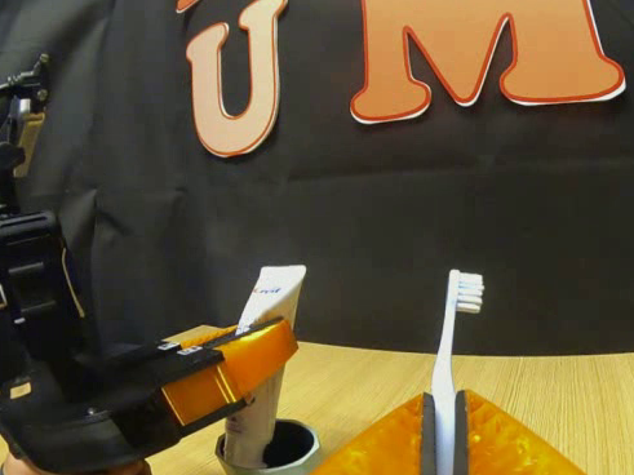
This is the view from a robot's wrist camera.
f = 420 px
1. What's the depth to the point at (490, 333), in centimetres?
Looks like 51.9 cm.
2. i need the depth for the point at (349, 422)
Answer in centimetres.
42.3 cm.
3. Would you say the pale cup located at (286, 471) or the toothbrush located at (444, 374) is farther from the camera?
The pale cup is further away.
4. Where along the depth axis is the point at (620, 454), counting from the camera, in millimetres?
238 mm from the camera.
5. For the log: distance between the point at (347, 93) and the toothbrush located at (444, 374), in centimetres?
Just about 51.0 cm.
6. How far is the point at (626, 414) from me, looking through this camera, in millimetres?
About 290 mm from the camera.
